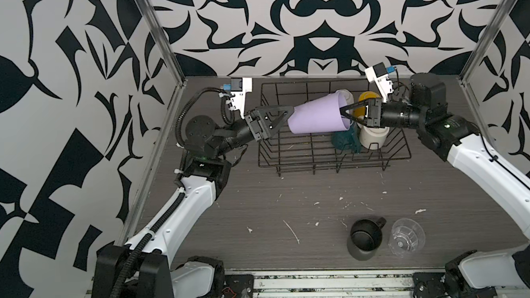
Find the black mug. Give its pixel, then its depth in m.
(365, 235), 0.835 m
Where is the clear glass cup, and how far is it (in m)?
(407, 237), 0.832 m
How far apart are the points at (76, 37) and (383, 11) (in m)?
0.907
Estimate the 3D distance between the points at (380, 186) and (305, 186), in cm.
23.3
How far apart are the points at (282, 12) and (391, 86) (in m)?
0.552
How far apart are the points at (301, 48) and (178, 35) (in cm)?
46.5
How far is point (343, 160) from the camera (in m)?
0.952
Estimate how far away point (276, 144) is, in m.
1.007
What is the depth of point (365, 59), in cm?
122.8
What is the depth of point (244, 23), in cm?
108.7
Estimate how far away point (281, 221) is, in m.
0.872
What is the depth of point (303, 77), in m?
1.254
